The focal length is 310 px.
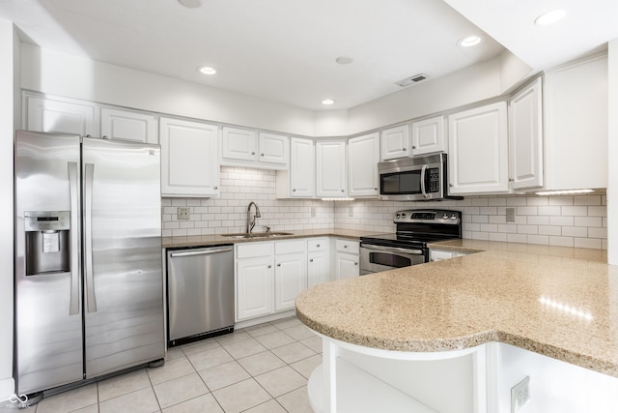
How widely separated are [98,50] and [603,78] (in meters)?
3.48

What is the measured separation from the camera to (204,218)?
3379mm

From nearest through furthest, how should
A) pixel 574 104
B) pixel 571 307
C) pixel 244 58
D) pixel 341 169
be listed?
1. pixel 571 307
2. pixel 574 104
3. pixel 244 58
4. pixel 341 169

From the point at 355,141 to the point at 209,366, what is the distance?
2819mm

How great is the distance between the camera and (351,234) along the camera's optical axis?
11.7 feet

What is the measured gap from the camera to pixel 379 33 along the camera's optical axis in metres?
2.21

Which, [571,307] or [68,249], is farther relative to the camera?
[68,249]

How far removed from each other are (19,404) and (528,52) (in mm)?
3778

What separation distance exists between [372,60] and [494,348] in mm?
2399

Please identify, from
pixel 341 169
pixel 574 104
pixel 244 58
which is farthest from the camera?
pixel 341 169

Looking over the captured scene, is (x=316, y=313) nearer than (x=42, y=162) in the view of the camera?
Yes

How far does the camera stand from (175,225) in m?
3.18

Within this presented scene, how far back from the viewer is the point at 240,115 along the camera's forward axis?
3361mm

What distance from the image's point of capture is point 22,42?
229 centimetres

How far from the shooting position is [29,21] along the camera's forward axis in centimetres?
205

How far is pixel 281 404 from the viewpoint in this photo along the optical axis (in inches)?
75.5

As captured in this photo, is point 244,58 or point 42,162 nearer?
point 42,162

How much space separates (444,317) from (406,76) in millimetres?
2611

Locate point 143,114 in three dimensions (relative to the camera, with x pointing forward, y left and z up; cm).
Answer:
(280, 150, 83)

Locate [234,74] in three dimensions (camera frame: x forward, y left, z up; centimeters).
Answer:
(289, 70, 123)

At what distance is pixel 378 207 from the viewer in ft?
12.9

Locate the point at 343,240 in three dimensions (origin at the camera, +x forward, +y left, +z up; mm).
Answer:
(3600, -400, -394)

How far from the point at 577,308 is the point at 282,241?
8.56 ft
